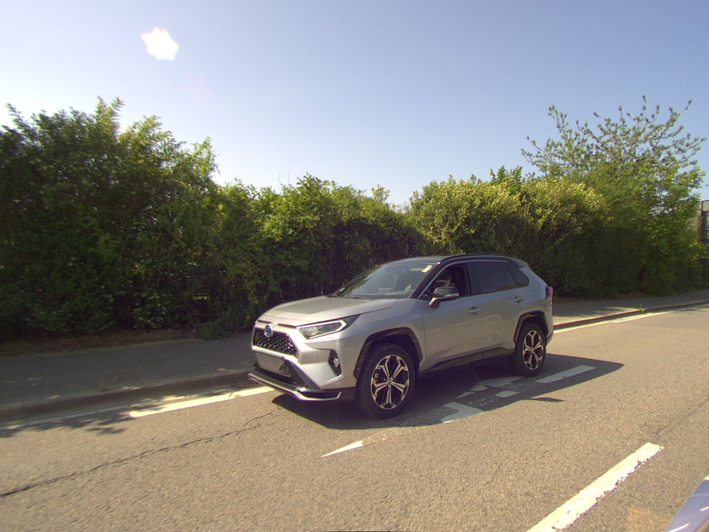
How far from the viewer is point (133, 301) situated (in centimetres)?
827

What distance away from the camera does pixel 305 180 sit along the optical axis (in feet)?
30.9

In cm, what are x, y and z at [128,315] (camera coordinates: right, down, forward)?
(-402, 84, 796)

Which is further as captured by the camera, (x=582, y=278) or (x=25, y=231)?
(x=582, y=278)

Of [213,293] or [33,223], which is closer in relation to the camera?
[33,223]

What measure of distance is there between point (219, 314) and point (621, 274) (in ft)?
61.7

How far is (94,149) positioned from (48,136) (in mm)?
954

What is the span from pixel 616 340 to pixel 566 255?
7772 millimetres

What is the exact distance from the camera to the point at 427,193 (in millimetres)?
14346

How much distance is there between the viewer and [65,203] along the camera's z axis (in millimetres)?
7096

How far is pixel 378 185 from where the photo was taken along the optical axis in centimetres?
1379

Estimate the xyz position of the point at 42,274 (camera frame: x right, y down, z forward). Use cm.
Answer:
(-490, 13, 706)

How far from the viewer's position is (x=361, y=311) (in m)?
4.63

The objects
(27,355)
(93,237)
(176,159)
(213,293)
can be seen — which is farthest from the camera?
(213,293)

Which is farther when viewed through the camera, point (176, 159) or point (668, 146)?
point (668, 146)

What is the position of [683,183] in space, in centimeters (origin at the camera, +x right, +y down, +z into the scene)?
(1610, -389, 2102)

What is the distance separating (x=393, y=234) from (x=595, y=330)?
5.56 metres

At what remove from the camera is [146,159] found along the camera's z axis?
319 inches

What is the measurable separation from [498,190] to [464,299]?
10.3m

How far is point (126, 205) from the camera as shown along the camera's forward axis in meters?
7.70

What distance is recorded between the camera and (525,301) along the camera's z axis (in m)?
6.00

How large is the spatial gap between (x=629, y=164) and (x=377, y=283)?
2260 centimetres

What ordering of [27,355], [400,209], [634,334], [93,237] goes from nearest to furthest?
1. [27,355]
2. [93,237]
3. [634,334]
4. [400,209]
